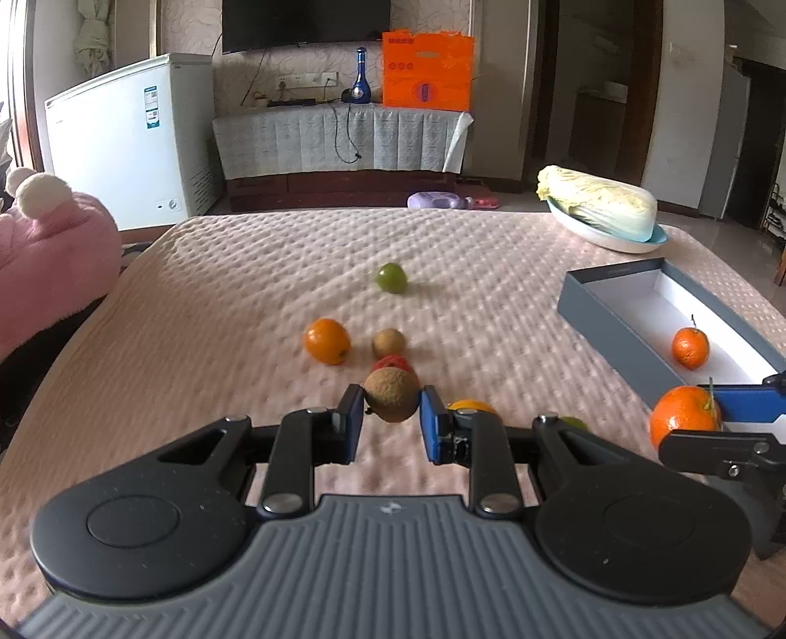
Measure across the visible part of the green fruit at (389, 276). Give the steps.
True size ~ 2.9 cm
Edges: (378, 273), (408, 283)
Size in the image = sqrt((408 - 378)**2 + (283 - 273)**2) = 32 px
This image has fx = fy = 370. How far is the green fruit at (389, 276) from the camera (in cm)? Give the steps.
Distance = focal length * true size / size in the image = 370 * 2.9 / 32 = 33.5 cm
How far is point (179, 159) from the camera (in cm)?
133.7
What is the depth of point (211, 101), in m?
1.58
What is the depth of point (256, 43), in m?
1.50
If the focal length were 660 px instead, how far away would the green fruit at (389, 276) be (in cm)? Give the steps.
Distance = focal length * true size / size in the image = 660 * 2.9 / 32 = 59.8 cm
